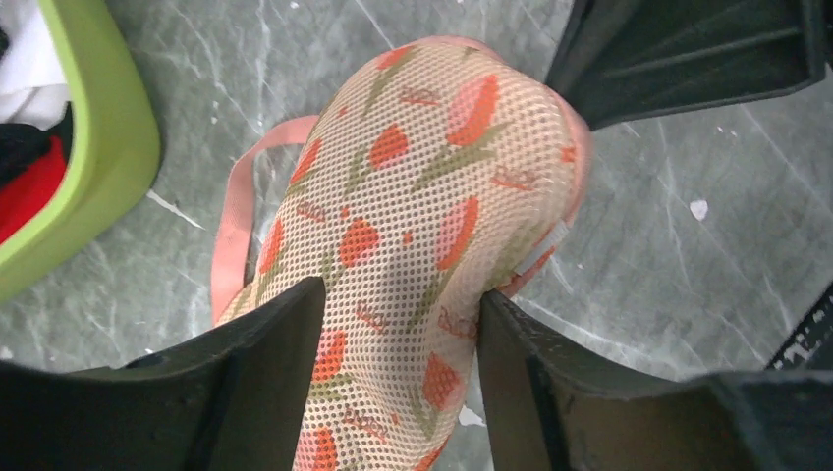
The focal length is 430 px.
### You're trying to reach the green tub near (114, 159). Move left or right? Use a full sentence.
To bring the tool in line with the green tub near (114, 159), nudge it left.

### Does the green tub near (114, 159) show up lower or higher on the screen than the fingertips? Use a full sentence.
The green tub near (114, 159) is higher in the 2D image.

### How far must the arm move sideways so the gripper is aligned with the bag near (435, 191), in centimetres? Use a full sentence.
The left/right displacement of the bag near (435, 191) relative to the tool tip is 1.4 centimetres to the right.

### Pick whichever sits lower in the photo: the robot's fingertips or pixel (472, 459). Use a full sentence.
Pixel (472, 459) is lower in the photo.

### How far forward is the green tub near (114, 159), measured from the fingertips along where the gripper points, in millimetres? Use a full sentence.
The axial distance from the jaws to the green tub near (114, 159) is 105 millimetres.

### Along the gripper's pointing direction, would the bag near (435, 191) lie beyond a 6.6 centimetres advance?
nope

